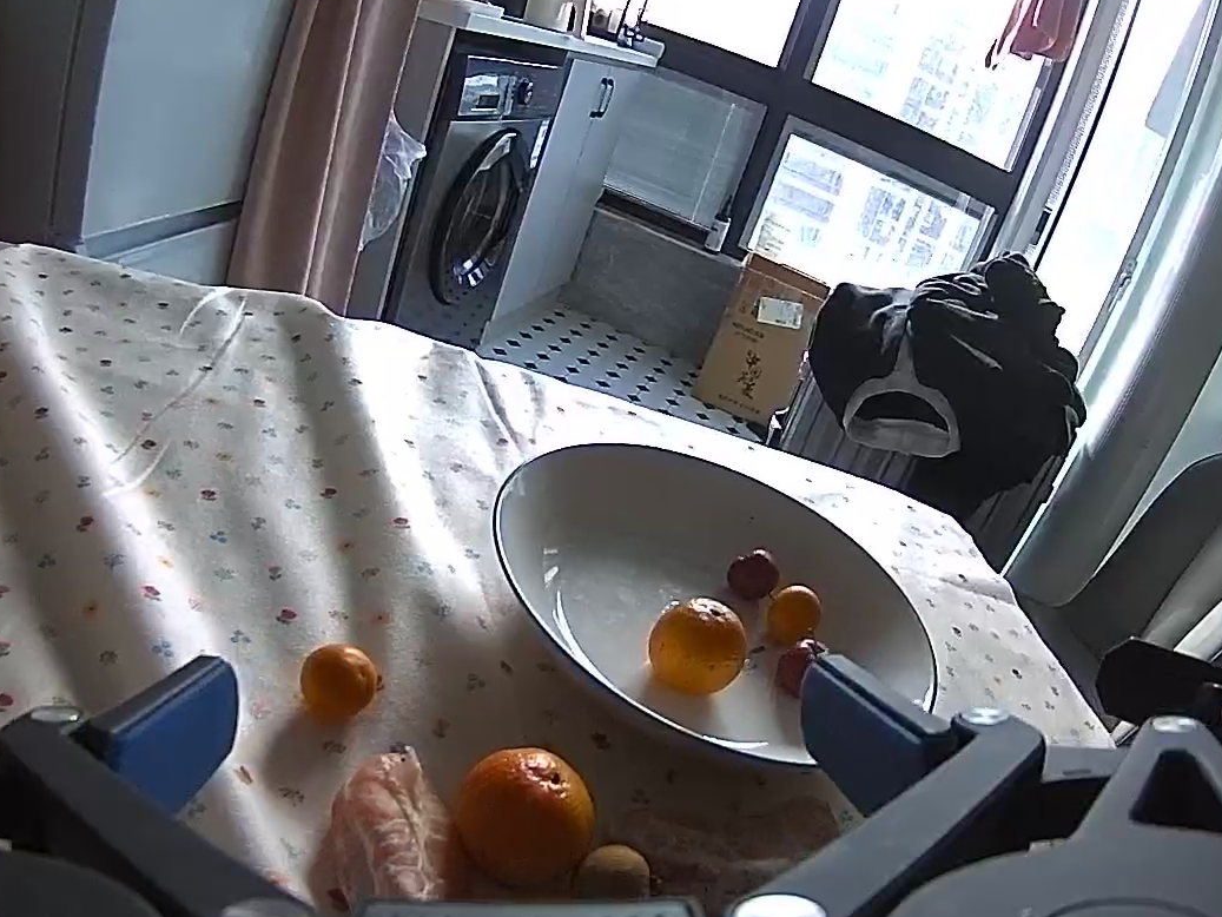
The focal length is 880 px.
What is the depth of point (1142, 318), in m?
1.175
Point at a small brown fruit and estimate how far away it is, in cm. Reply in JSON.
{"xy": [613, 869], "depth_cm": 23.5}
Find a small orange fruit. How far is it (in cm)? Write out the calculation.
Position in the image: (339, 680)
Edge pixels: (299, 684), (382, 684)
Apparent span = 382 − 299 = 83 px
Physical span ≈ 2.7 cm
Distance = focal length × physical span ÷ apparent span = 880 × 2.7 ÷ 83 = 28.6 cm
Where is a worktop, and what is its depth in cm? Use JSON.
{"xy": [4, 495], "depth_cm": 31.2}
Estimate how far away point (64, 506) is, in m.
0.307
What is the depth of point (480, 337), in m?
2.301
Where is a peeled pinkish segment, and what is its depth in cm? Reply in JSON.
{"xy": [387, 831], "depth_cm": 22.5}
